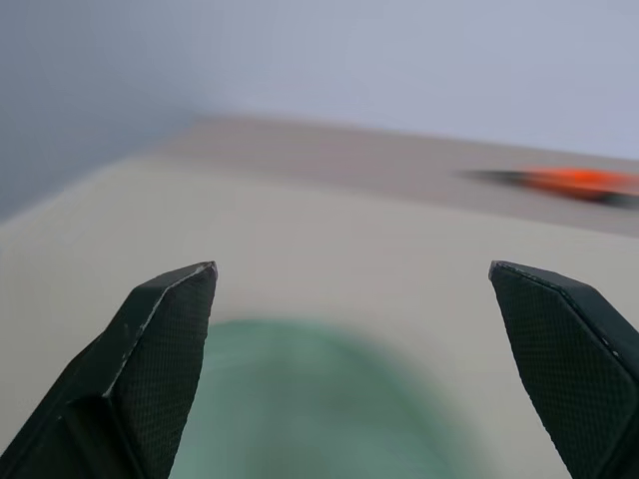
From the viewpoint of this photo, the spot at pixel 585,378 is 2.6 in away.
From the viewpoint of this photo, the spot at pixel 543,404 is 3.1 in away.
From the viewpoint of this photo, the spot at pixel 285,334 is 8.6 in away.
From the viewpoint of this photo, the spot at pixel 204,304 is 3.7 in away.
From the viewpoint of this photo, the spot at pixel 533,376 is 3.2 in away.
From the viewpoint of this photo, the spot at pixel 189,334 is 3.3 in away.
